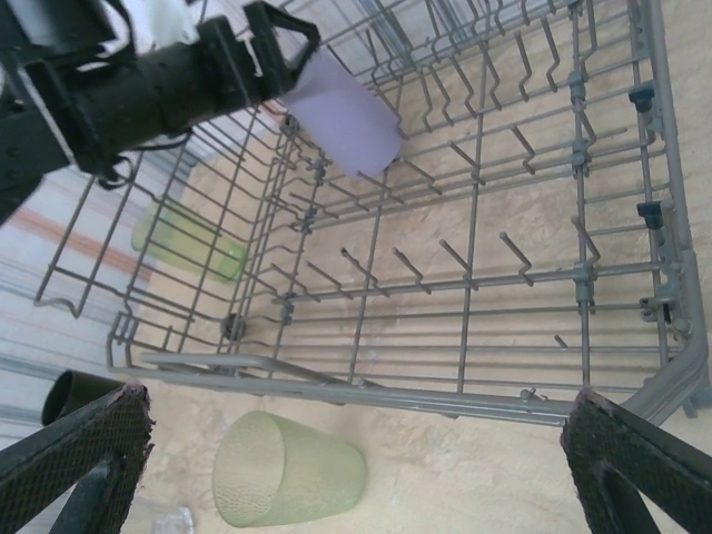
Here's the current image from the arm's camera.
Q1. between the spot at pixel x=247, y=76 and the spot at pixel x=17, y=188 which is further from camera
A1. spot at pixel x=247, y=76

Q2. between the spot at pixel x=240, y=406 and the spot at pixel x=393, y=413 which is further from camera
A2. spot at pixel x=240, y=406

Q3. between the spot at pixel x=464, y=243 and the spot at pixel x=188, y=477 which is further from camera
A3. spot at pixel x=188, y=477

